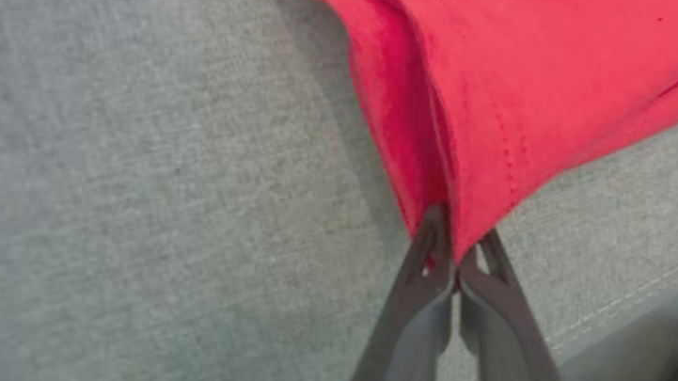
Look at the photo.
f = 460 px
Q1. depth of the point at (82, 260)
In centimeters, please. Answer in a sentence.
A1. The depth of the point at (82, 260) is 11.2 centimeters.

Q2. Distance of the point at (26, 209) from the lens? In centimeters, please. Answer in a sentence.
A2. The distance from the camera to the point at (26, 209) is 11.1 centimeters.

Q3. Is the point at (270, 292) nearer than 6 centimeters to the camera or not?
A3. nope

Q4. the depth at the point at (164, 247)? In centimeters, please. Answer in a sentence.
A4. Relative to the camera, the point at (164, 247) sits at a depth of 11.5 centimeters.

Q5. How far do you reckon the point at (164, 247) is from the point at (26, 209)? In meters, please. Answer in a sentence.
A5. The point at (164, 247) and the point at (26, 209) are 0.028 meters apart.

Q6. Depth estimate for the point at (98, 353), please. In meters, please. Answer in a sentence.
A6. The point at (98, 353) sits 0.113 meters from the camera.

